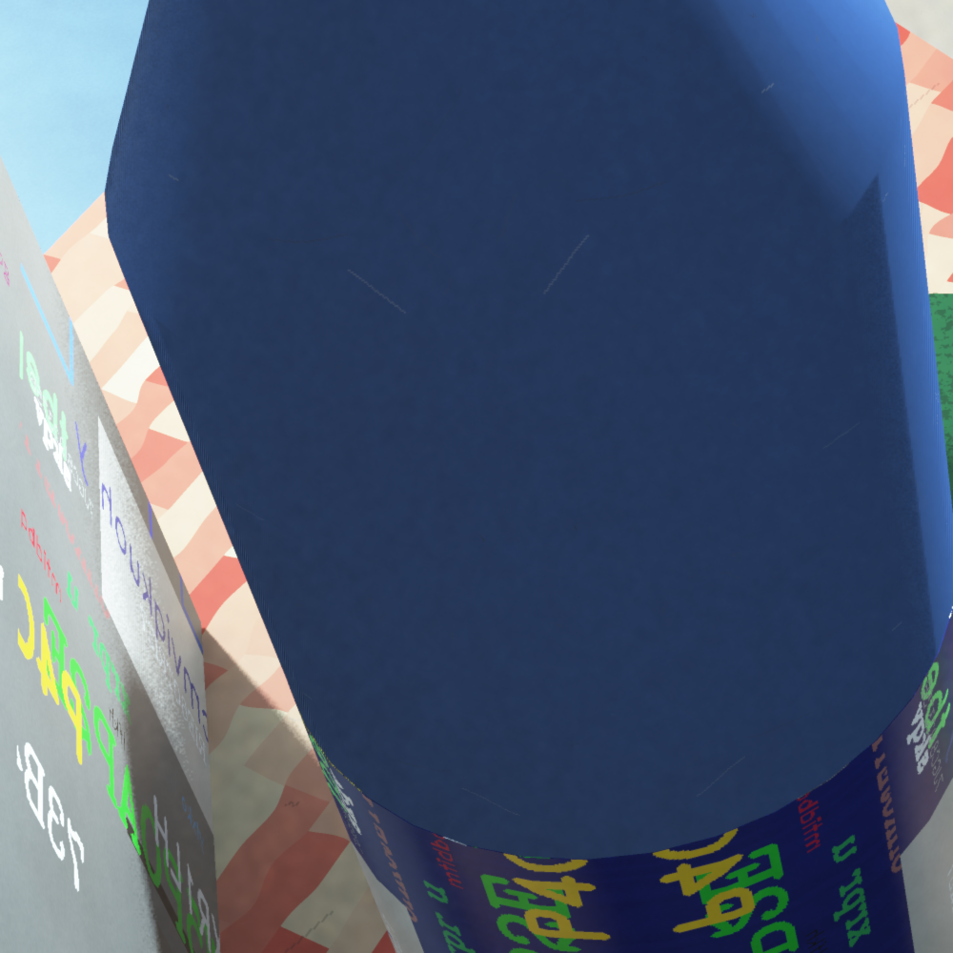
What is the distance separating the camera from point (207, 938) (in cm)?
49.3

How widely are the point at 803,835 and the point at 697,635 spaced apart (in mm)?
43

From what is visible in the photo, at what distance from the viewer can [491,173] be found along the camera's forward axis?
24.8 centimetres

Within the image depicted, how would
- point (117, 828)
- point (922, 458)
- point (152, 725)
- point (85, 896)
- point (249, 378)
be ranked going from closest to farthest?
1. point (249, 378)
2. point (922, 458)
3. point (85, 896)
4. point (117, 828)
5. point (152, 725)

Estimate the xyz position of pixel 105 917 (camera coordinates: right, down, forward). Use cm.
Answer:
(-5.9, 7.0, 41.8)

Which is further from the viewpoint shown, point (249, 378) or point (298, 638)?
point (298, 638)

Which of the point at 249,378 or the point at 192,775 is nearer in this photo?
the point at 249,378

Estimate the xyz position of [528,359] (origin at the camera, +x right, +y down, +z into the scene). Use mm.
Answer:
(5, -11, 254)

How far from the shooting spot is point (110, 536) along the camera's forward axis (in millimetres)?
489

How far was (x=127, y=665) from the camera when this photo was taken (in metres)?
0.478

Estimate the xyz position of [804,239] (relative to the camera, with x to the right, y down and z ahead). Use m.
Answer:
(0.032, -0.023, 0.259)

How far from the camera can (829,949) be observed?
33.4 cm

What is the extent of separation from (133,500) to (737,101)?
0.932 ft

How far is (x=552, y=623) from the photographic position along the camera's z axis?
280 millimetres

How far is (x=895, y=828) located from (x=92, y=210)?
39.0cm

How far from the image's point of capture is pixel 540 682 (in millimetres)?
287

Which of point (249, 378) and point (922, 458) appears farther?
point (922, 458)

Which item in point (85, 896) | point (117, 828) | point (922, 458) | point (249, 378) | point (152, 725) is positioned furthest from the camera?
point (152, 725)

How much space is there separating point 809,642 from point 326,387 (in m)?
0.068

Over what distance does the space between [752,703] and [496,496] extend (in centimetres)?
4.8

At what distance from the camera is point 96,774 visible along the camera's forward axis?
435mm

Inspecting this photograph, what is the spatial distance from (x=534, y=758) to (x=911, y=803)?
0.058 meters

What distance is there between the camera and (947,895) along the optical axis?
1.148ft
